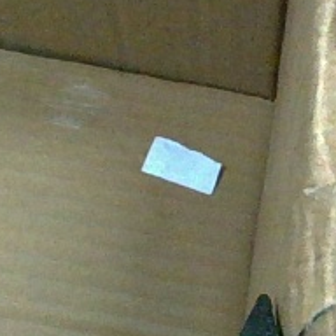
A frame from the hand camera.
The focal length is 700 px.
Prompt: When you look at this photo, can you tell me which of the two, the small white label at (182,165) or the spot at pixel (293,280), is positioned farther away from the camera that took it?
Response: The small white label at (182,165)

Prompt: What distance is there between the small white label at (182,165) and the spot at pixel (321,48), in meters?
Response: 0.205 meters

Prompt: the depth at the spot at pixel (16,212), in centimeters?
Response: 28.5 centimeters

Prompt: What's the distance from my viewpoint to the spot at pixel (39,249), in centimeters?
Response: 27.7 centimeters

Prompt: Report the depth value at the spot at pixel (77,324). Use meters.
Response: 0.261 meters

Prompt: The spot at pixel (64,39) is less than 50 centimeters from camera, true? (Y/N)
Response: Y

